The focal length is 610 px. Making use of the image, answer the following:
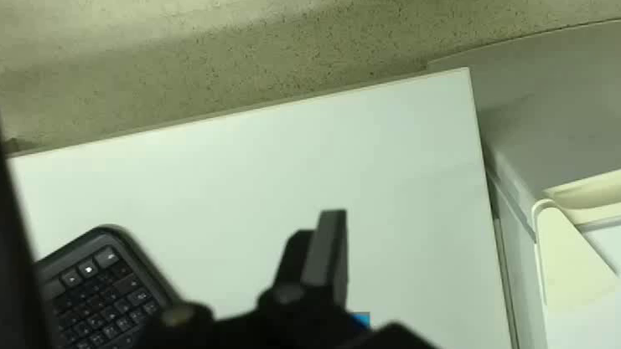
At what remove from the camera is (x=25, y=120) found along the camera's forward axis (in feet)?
5.624

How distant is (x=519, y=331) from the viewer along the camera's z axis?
30.54 inches

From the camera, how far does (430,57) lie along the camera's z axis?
155.2cm

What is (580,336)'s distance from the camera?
2.029ft

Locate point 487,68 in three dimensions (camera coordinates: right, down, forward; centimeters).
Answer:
(36.5, -22.1, 123.0)

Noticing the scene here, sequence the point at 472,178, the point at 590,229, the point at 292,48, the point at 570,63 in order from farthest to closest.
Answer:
the point at 292,48, the point at 570,63, the point at 472,178, the point at 590,229

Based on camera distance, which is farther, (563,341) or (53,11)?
(53,11)

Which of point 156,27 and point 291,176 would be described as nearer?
point 291,176

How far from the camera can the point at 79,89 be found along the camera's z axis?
1.676m

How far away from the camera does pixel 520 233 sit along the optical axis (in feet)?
2.154

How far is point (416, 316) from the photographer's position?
2.593ft

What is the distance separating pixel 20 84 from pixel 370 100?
1264 millimetres

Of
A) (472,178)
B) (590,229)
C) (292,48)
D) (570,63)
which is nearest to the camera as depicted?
(590,229)

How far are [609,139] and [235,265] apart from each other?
47.6 centimetres

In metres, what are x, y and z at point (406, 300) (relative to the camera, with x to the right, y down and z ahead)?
(0.125, 0.163, 0.785)

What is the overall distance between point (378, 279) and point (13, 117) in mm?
1287

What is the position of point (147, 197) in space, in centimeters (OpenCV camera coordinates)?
(-19.1, 2.7, 77.2)

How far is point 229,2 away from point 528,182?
112.8 cm

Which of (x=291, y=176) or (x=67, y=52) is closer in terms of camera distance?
(x=291, y=176)

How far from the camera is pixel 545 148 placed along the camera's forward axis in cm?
69.4

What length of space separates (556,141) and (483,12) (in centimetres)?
88.8

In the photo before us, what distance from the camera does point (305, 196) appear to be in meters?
0.753

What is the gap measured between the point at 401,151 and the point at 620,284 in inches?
11.21
